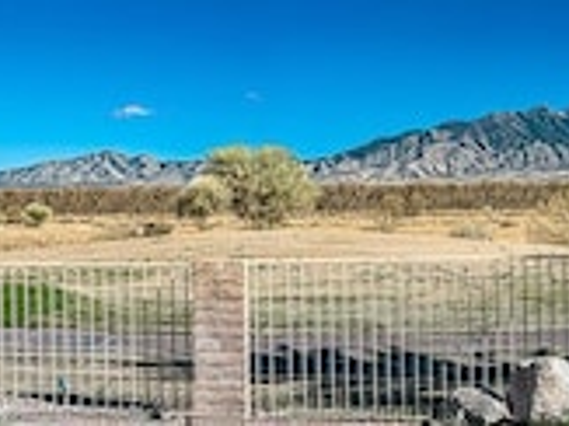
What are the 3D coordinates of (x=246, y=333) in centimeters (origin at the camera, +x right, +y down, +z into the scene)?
(-22, 71, 1028)

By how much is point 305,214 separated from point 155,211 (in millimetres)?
17515

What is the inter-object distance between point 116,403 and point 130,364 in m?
2.66

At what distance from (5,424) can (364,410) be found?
2314 millimetres

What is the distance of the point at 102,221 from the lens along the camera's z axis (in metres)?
61.9

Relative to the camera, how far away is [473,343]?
15920mm

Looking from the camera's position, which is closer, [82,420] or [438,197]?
[82,420]

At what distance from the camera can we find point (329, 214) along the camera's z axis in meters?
56.4

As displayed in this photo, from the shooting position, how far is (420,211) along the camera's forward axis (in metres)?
67.3

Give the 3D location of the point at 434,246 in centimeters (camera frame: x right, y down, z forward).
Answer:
(320, 70, 3685)

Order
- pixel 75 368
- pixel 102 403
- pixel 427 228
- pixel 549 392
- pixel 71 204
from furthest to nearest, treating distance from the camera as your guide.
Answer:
pixel 71 204 → pixel 427 228 → pixel 75 368 → pixel 102 403 → pixel 549 392

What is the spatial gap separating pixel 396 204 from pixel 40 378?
5174 centimetres

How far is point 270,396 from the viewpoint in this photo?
11507mm

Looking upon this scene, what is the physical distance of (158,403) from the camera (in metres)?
11.5

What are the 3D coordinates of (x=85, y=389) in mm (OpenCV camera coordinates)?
(-1485, 1322, 13149)

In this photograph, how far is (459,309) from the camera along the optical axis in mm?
23296

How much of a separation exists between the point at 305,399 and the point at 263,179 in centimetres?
3654

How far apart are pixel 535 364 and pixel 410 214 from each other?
54.0 meters

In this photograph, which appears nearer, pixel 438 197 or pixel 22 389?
pixel 22 389

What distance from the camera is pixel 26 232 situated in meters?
55.9

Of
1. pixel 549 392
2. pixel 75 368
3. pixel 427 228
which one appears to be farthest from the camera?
pixel 427 228

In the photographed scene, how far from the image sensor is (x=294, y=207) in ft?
160

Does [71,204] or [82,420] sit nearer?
[82,420]
